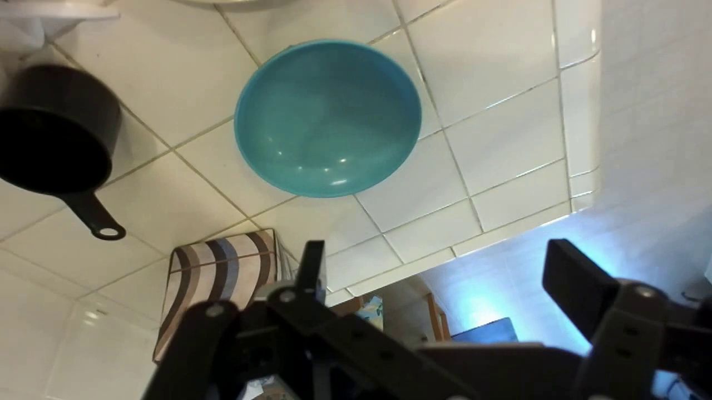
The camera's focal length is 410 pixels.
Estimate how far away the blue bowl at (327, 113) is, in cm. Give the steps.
Real size ~ 14.1 cm
Opposite edges: (235, 118), (420, 118)
Size in pixels = 420 - 235 = 185 px
Distance from the camera = focal length * real size / size in pixels = 410 * 14.1 / 185 = 31.2 cm
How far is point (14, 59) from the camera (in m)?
0.280
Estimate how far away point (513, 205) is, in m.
0.487
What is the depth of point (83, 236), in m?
0.423
